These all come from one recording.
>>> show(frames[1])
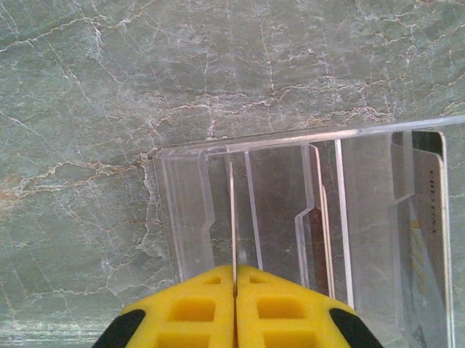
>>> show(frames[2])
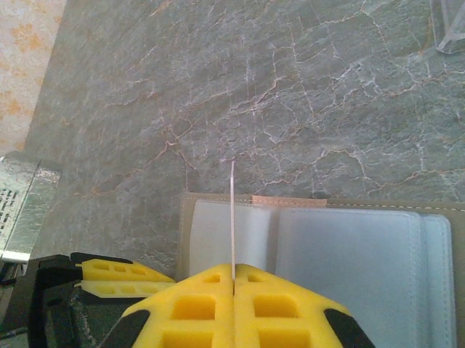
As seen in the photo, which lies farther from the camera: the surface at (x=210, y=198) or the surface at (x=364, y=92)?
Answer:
surface at (x=210, y=198)
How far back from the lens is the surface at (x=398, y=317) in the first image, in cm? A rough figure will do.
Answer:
16
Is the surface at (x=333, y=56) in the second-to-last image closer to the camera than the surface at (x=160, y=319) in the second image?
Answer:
no
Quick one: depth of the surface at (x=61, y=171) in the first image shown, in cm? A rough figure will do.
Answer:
12
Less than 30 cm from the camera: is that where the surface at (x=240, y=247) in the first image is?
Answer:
yes
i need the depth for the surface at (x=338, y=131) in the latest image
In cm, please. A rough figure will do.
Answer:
14
